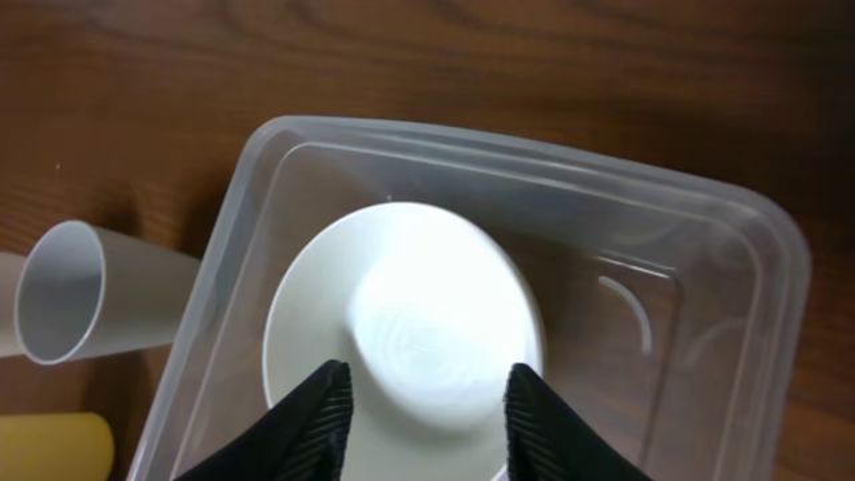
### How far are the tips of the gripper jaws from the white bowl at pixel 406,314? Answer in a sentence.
The gap from the gripper tips to the white bowl at pixel 406,314 is around 4.5 inches.

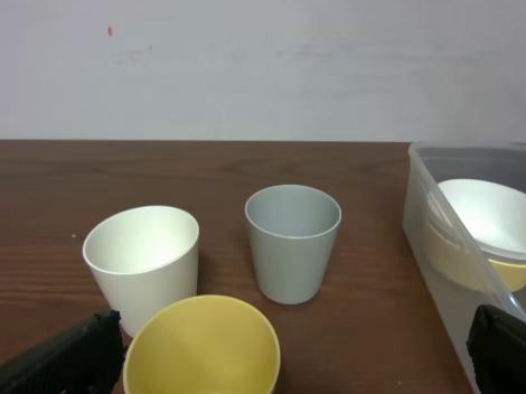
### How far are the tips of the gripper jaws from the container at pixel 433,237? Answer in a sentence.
The gap from the gripper tips to the container at pixel 433,237 is around 9.4 inches.

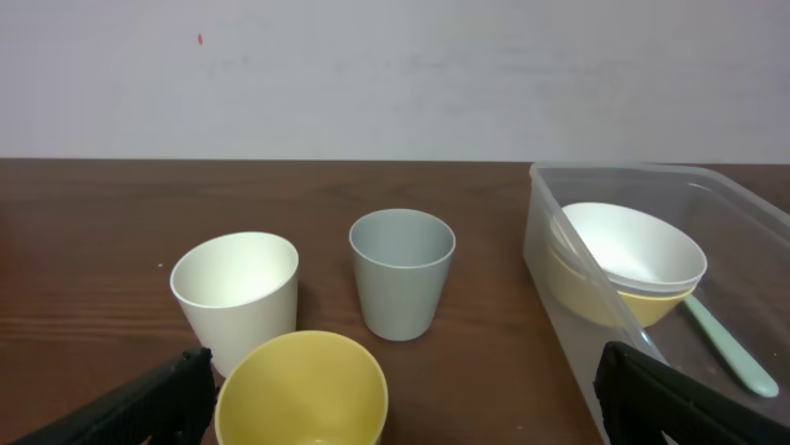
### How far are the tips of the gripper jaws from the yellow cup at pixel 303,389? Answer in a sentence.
The gap from the gripper tips to the yellow cup at pixel 303,389 is around 6.0 inches.

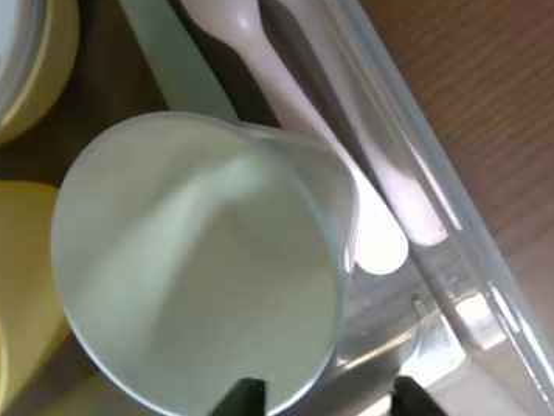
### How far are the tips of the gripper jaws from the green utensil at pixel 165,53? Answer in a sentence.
The gap from the gripper tips to the green utensil at pixel 165,53 is around 6.0 inches.

